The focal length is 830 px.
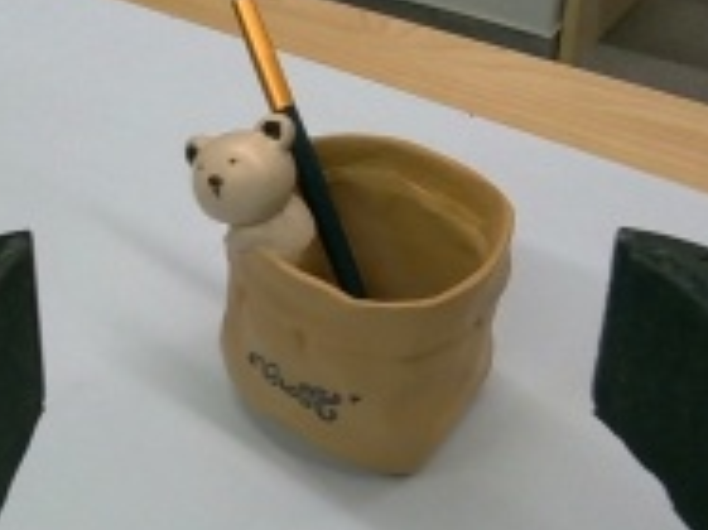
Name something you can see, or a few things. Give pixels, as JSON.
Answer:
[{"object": "thin brush", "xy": [282, 100]}]

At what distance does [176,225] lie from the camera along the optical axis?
0.340 meters

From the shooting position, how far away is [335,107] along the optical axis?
40.1cm

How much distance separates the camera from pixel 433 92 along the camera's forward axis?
17.57 inches

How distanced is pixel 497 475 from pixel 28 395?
18.6 centimetres

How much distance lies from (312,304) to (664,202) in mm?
192

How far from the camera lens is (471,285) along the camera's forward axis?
20.6 centimetres

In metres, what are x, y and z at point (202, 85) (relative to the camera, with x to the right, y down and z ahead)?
(-0.080, -0.094, 0.422)

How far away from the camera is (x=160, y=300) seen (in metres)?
0.308

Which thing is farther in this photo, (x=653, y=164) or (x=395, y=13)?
(x=395, y=13)

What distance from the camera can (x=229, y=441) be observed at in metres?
0.262

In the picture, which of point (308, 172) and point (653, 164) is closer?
point (308, 172)

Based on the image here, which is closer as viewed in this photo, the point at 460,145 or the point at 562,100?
the point at 460,145

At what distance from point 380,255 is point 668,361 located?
174 mm

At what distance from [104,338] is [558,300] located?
0.539ft

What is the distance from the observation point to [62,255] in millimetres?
328

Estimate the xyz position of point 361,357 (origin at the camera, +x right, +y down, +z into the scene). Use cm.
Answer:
(0.1, 2.4, 21.5)

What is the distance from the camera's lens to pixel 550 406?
272 mm
